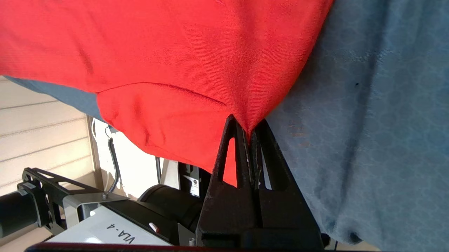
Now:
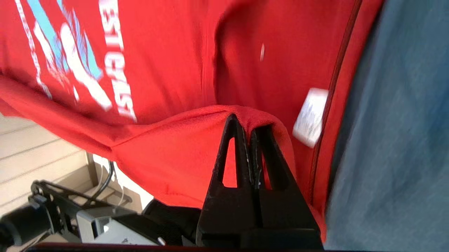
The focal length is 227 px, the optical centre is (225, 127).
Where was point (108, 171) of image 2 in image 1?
[113, 178]
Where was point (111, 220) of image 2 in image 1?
[99, 206]
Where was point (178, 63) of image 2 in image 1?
out of view
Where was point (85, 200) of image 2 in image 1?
[75, 186]
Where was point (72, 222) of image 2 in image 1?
[60, 212]
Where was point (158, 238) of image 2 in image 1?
[149, 223]
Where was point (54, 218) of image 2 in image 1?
[42, 208]
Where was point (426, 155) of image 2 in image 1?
out of view
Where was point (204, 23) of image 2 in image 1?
out of view
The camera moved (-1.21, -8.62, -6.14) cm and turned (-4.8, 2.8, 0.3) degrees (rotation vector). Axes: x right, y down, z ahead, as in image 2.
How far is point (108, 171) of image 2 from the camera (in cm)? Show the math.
In image 1: (113, 178)
Lens distortion: small
Corrected for the turn = (113, 178) rotated by (4.8, -2.8, -0.3) degrees = (101, 160)
Parallax in y = 160 − 171 = -11 px
Pixels from centre = 160 − 127 = 33 px
Depth = (focal length × move down − pixels from centre × move ahead) / parallax = (227 × (-8.62) − 33 × (-6.14)) / (-11) = (-1956.74 − (-202.62)) / (-11) = -1754.12 / (-11) = 159.5 cm
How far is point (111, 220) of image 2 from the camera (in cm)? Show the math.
In image 1: (99, 206)
Lens distortion: small
Corrected for the turn = (99, 206) rotated by (4.8, -2.8, -0.3) degrees = (88, 188)
Parallax in y = 188 − 220 = -32 px
Pixels from centre = 188 − 127 = 61 px
Depth = (focal length × move down − pixels from centre × move ahead) / parallax = (227 × (-8.62) − 61 × (-6.14)) / (-32) = (-1956.74 − (-374.54)) / (-32) = -1582.2 / (-32) = 49.4 cm
